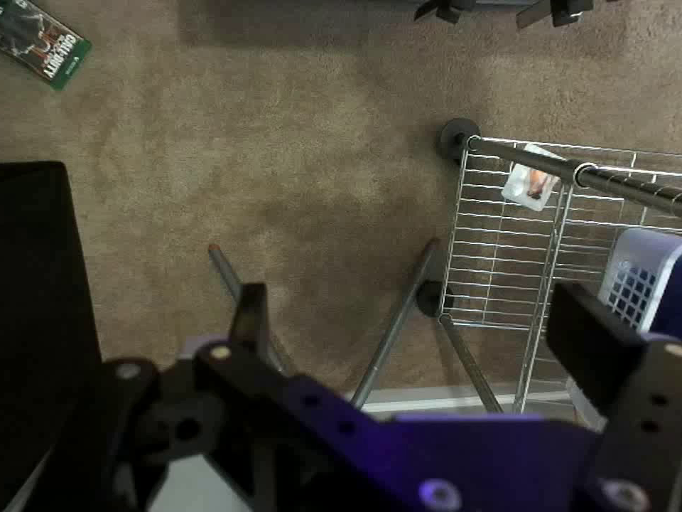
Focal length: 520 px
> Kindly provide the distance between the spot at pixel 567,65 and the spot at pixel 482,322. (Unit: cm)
64.1
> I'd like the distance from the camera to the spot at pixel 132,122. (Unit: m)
1.238
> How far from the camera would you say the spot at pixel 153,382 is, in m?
0.104
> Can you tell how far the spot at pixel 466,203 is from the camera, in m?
1.273
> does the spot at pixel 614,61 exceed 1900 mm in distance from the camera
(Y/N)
N.
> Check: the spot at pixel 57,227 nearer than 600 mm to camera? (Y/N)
N.
